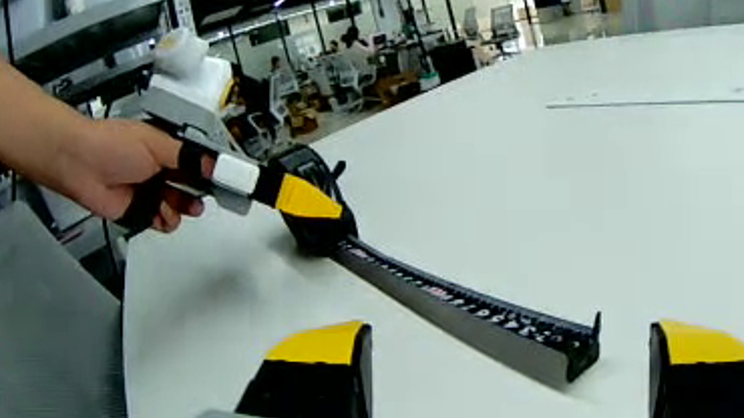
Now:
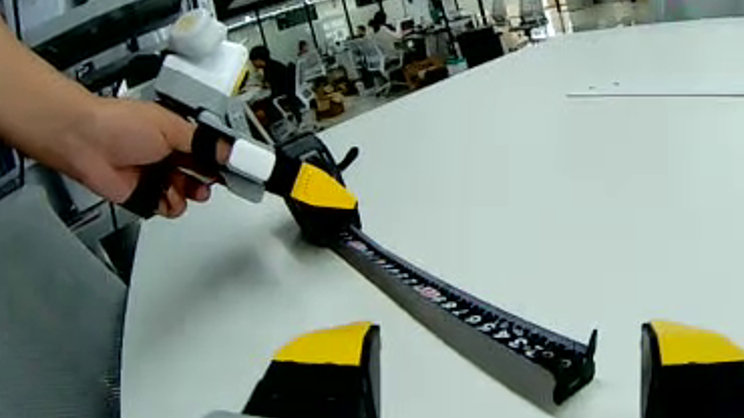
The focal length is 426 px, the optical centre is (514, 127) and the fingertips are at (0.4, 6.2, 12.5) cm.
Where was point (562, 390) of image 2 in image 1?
[573, 368]
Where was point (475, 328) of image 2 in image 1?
[484, 320]
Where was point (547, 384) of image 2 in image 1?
[559, 364]
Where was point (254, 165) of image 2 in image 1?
[238, 179]
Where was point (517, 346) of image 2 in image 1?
[527, 333]
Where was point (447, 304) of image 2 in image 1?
[454, 301]
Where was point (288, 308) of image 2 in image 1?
[292, 314]
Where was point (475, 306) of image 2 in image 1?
[482, 301]
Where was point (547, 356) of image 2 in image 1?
[556, 340]
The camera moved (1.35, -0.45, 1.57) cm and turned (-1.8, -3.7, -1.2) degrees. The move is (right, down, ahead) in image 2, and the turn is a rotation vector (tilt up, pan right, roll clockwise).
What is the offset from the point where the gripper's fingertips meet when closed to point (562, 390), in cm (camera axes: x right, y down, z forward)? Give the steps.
In image 1: (573, 368)
Lens distortion: too large to triangulate
Depth ≈ 13.3 cm
Right of the camera ≈ 1.7 cm
Down from the camera ≈ 9.6 cm
From the fingertips = (right, down, depth) - fingertips = (1.7, 9.6, 13.3) - (0.4, 6.2, 12.5) = (1.3, 3.4, 0.8) cm
If I closed now, would that point be between the fingertips? no
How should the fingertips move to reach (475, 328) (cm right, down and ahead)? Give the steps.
In image 1: (484, 320)
Lens distortion: noticeable, but triangulation still works here
Corrected for the turn = (484, 320) rotated by (1.8, 3.7, 1.2) degrees = (508, 303)
Shift in x = 508 - 475 = 33 px
Pixels from centre = 508 - 514 = -6 px
Depth = (focal length * move right - pixels from centre * move ahead) / shift = (426 * 1.35 - (-6) * 1.57) / 33 = (575.1 - (-9.42)) / 33 = 584.52 / 33 = 17.7 cm
Right of the camera ≈ -1.7 cm
Down from the camera ≈ 9.1 cm
From the fingertips = (right, down, depth) - fingertips = (-1.7, 9.1, 17.7) - (0.4, 6.2, 12.5) = (-2.1, 2.9, 5.2) cm
If I closed now, would that point be between the fingertips? no
